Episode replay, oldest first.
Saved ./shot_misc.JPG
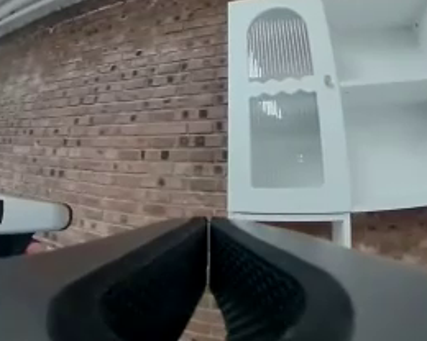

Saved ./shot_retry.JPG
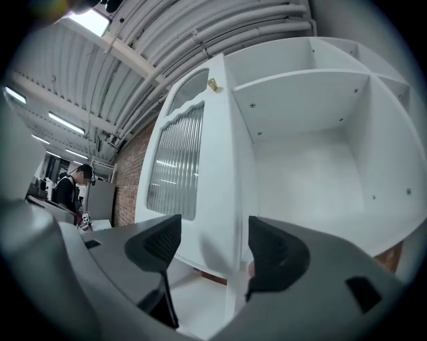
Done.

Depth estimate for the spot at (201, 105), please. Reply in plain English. It's roughly 211 mm from the lens.
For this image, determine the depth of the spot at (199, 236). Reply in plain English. It's about 120 mm away.
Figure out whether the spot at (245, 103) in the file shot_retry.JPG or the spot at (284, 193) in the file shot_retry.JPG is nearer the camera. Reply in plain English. Closer: the spot at (245, 103) in the file shot_retry.JPG
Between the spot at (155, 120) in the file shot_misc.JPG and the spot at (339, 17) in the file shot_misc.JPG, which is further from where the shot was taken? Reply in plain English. It's the spot at (155, 120) in the file shot_misc.JPG.
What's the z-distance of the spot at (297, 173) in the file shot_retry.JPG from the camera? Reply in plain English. Looks like 273 mm.
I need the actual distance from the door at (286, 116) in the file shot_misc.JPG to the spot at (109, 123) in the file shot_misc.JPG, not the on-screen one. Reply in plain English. I get 909 mm.
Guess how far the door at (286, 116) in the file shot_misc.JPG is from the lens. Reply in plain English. The depth is 610 mm.
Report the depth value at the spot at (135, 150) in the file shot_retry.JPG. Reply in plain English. Roughly 1399 mm from the viewpoint.
